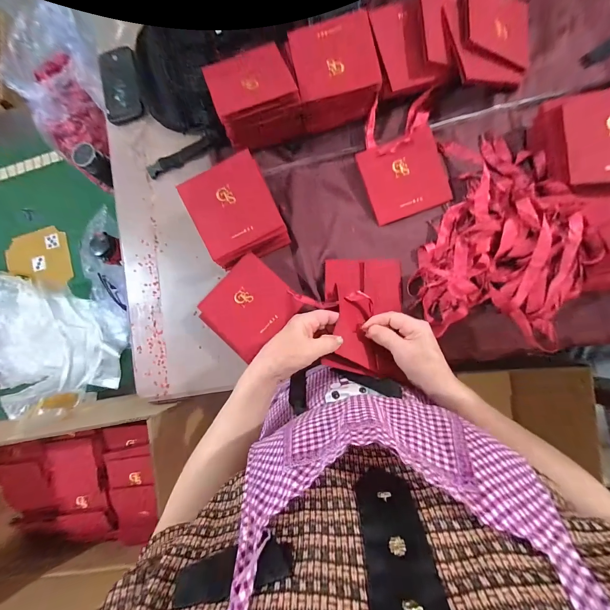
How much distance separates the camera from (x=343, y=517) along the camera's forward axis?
0.618 ft

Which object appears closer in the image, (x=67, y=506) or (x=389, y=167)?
(x=389, y=167)

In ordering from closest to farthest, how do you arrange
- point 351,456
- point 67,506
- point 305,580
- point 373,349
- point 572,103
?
point 305,580
point 351,456
point 373,349
point 572,103
point 67,506

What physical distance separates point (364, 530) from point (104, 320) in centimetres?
85.7

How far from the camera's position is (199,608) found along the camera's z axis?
167mm

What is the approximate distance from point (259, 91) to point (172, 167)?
23.3 cm

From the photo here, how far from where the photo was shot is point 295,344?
353mm

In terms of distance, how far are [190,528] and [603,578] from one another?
0.263 meters

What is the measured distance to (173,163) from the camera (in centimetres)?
58.6

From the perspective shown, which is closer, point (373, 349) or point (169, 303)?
point (373, 349)

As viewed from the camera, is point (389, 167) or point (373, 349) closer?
point (373, 349)

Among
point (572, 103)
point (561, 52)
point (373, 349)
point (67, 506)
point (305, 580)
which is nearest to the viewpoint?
point (305, 580)

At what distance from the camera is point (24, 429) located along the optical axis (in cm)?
57.4

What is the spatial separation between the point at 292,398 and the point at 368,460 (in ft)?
0.601

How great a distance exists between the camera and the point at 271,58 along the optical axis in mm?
493

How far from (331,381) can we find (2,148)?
149.0cm

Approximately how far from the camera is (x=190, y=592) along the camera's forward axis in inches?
6.88

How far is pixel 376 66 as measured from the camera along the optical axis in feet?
1.608

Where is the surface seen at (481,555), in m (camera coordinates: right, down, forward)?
(0.100, 0.142, 0.163)

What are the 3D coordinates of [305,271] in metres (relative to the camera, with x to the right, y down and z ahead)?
(0.000, -0.063, 0.542)

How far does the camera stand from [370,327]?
0.389 metres

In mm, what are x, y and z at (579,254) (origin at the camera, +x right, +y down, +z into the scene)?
(422, -77, 441)

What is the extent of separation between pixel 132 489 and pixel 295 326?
724 millimetres
